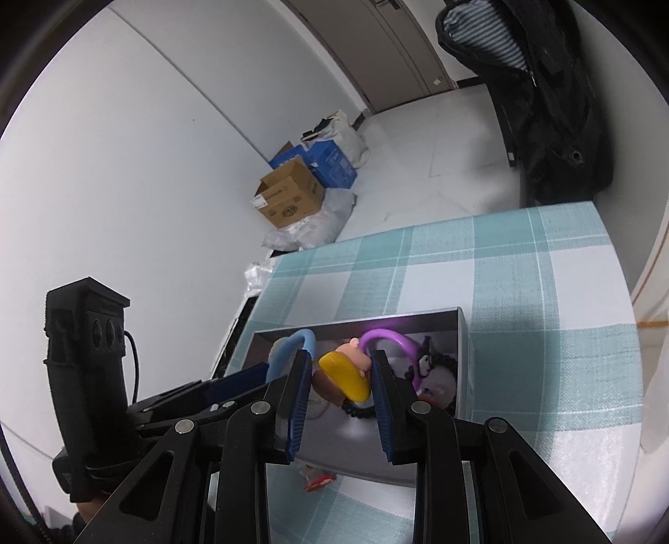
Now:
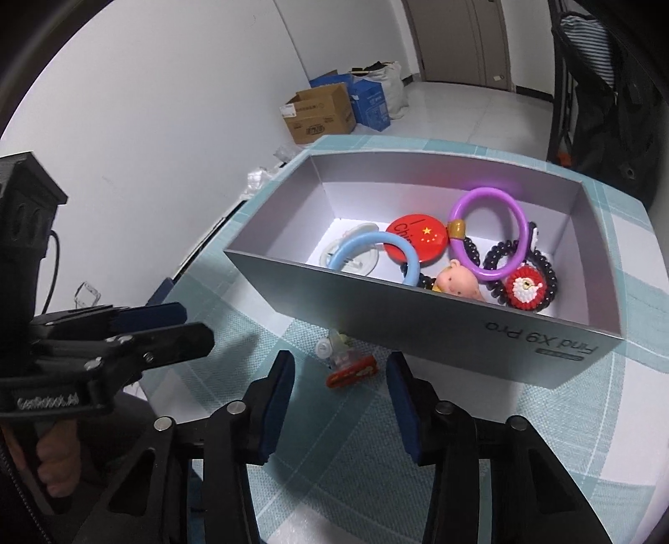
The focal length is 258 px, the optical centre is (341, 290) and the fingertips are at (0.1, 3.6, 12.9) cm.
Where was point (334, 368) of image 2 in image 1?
[307, 482]
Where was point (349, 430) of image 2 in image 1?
[328, 515]
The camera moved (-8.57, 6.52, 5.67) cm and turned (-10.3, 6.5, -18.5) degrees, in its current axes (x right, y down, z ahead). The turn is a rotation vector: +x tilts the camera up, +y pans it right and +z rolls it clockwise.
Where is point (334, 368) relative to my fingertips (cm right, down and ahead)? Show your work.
Same point in image 1: (307, 482)
Lens distortion: too large to triangulate
Depth: about 12.5 cm
Right of the camera = (x - centre x) * depth / focal length = (334 - 341) * 12.5 / 258 = -0.3 cm
Down from the camera = (y - centre y) * depth / focal length = (368 - 290) * 12.5 / 258 = 3.8 cm
Offset = (right, down, depth) - fingertips = (-0.3, 3.8, 12.5) - (0.1, 3.6, 12.9) = (-0.4, 0.2, -0.4) cm
Would closing now pinch that exact spot? yes
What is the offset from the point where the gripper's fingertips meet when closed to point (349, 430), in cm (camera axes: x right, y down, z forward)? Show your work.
Same point in image 1: (328, 515)
Lens distortion: too large to triangulate
Depth: about 11.7 cm
Right of the camera: about 0.4 cm
Down from the camera: about 7.1 cm
Offset = (right, down, depth) - fingertips = (0.4, 7.1, 11.7) - (0.1, 3.6, 12.9) = (0.3, 3.5, -1.2) cm
Would closing now pinch that exact spot? no
